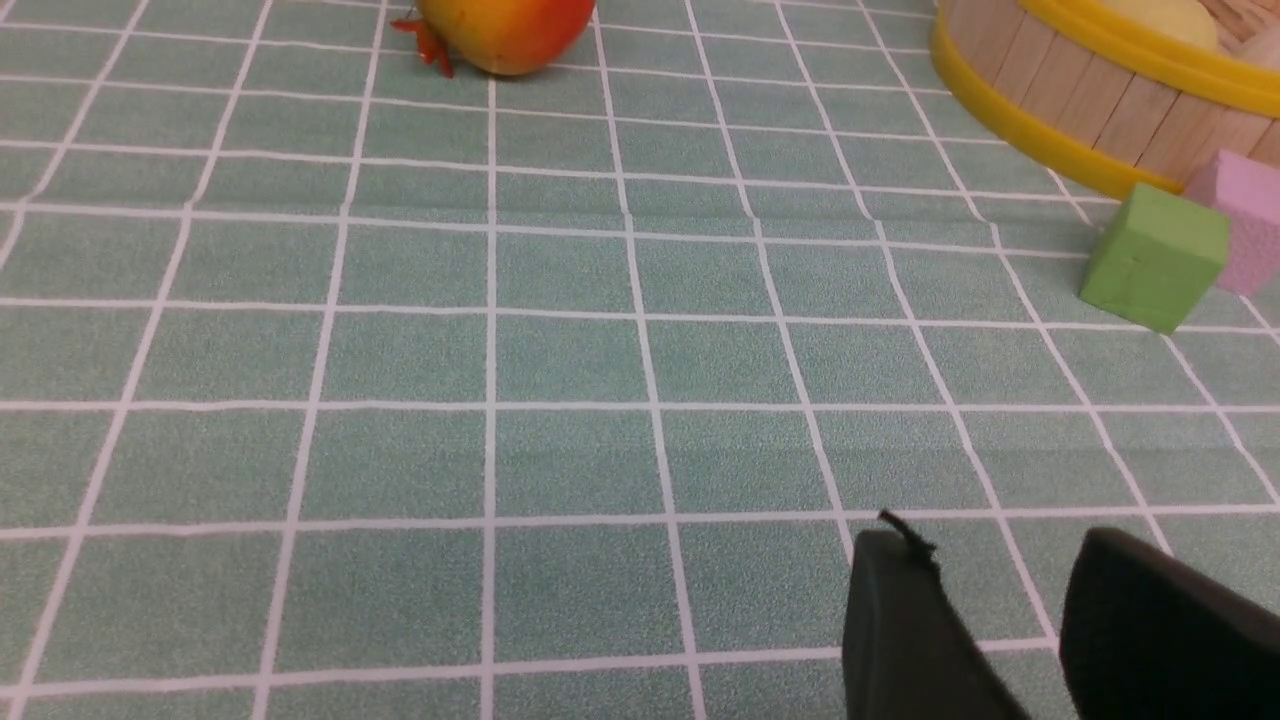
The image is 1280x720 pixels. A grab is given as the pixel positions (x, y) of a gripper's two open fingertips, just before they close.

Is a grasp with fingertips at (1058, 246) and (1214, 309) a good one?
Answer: Yes

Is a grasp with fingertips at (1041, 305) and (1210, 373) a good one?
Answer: No

